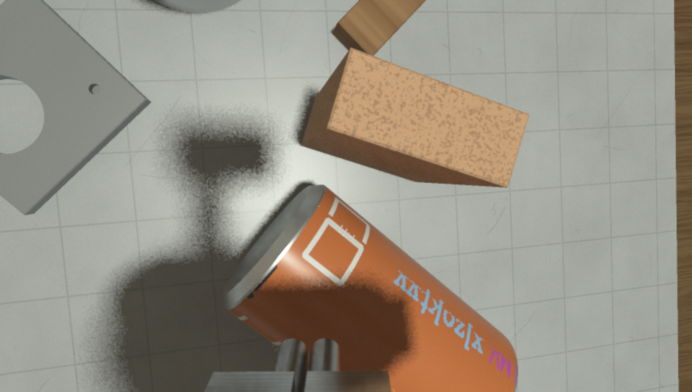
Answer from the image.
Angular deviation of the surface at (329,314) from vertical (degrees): 81 degrees
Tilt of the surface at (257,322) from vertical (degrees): 37 degrees
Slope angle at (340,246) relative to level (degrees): 31 degrees
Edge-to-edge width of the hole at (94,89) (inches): 0.2 inches
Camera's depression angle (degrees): 78 degrees
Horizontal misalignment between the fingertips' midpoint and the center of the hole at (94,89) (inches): 4.8 inches
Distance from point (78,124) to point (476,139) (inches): 6.7 inches
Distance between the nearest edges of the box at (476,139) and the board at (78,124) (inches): 2.9 inches
